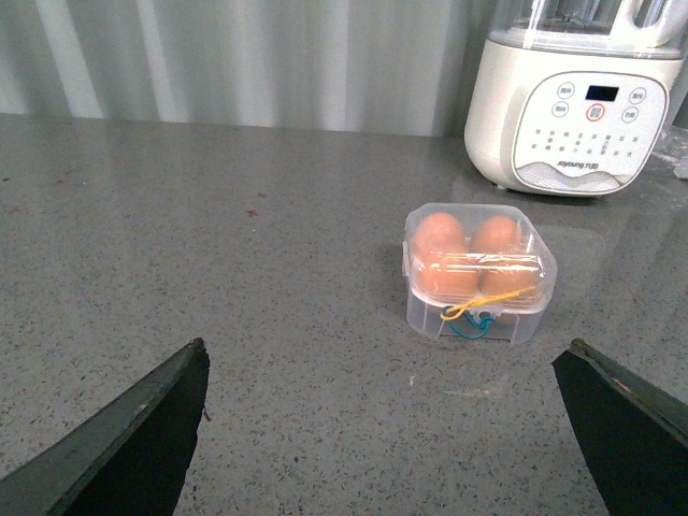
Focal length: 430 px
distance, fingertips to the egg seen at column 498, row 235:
26cm
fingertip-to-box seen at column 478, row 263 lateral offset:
right by 8cm
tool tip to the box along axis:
17cm
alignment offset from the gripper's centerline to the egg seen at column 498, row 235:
right by 11cm and down by 8cm
